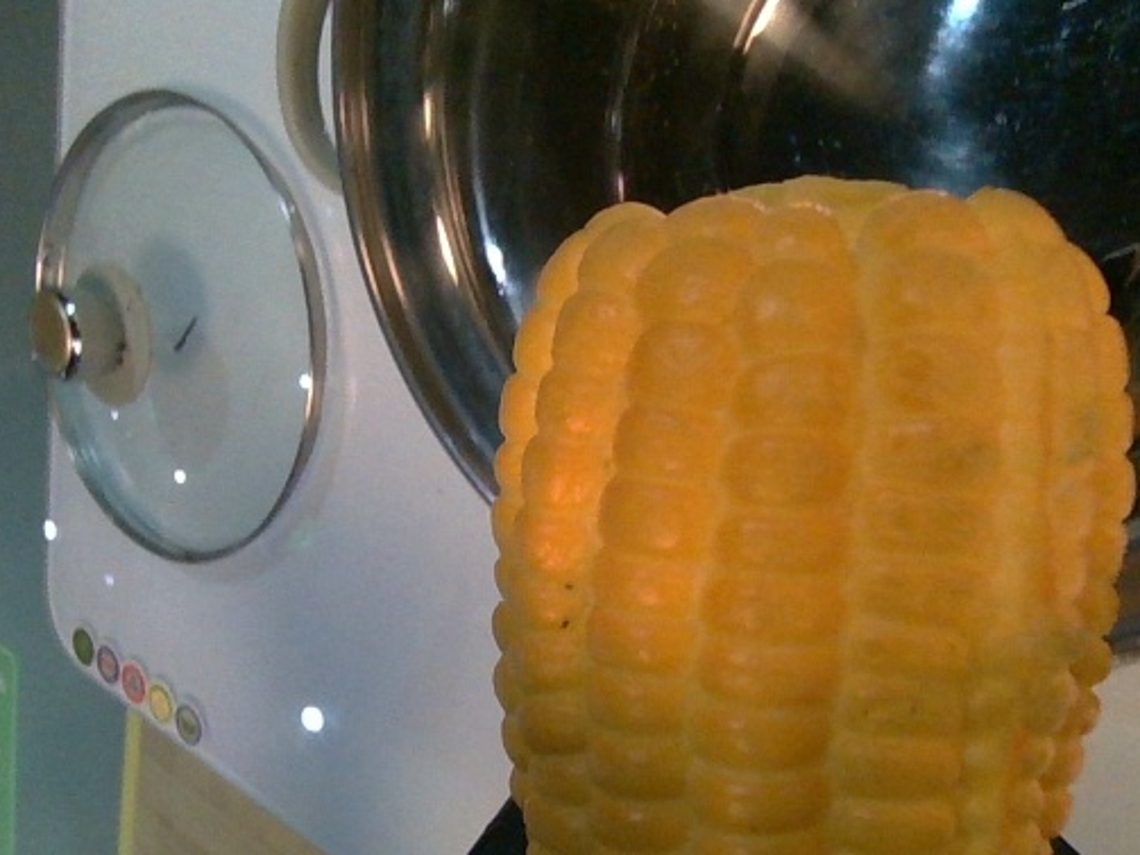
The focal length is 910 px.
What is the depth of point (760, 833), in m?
0.061
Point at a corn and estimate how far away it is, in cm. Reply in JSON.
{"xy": [814, 500], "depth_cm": 6.2}
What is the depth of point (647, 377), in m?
0.066
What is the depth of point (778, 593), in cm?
6.1
